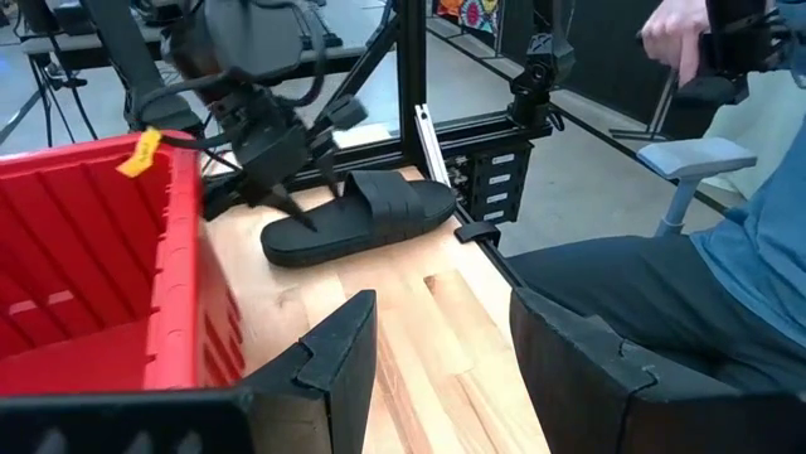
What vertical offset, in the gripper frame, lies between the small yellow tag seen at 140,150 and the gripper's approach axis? According to the wrist camera, the small yellow tag seen at 140,150 sits relative to the claw's center line at 0.7 centimetres up.
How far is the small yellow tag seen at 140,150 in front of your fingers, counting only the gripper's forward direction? The forward distance from the fingertips along the tool axis to the small yellow tag seen at 140,150 is 22.2 centimetres.
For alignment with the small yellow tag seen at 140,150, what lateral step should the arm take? The lateral offset of the small yellow tag seen at 140,150 from the gripper fingertips is 22.0 centimetres to the left.
